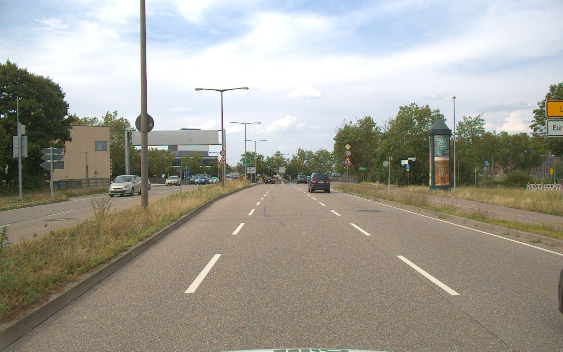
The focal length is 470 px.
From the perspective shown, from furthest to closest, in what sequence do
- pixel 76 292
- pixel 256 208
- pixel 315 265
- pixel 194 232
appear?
pixel 256 208 > pixel 194 232 > pixel 315 265 > pixel 76 292

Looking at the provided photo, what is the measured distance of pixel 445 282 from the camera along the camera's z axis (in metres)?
6.83

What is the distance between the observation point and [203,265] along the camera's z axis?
796cm

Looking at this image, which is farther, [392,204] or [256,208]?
[392,204]

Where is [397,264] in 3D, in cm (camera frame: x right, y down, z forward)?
(191, 149, 816)

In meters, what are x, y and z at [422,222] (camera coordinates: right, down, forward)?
(4.44, 1.54, 15.40)

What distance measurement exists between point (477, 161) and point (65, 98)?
4942cm

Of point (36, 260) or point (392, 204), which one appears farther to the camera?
point (392, 204)

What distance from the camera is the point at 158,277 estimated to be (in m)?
6.99

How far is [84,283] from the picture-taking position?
6096 millimetres

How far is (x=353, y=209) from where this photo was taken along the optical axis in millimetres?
20937

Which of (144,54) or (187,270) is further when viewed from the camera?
(144,54)

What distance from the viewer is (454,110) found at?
44525 mm

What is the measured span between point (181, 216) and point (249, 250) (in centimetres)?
647

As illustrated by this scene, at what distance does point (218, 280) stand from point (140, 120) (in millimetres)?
9916

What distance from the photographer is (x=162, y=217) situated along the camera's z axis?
13325mm

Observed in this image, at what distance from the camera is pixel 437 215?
18367mm

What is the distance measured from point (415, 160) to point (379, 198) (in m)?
35.1

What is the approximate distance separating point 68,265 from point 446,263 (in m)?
6.12

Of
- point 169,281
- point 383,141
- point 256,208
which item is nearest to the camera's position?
point 169,281

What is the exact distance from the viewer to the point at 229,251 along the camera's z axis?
9.47 metres

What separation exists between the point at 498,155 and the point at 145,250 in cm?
5920

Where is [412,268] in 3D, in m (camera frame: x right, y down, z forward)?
(2.12, 1.52, 7.92)
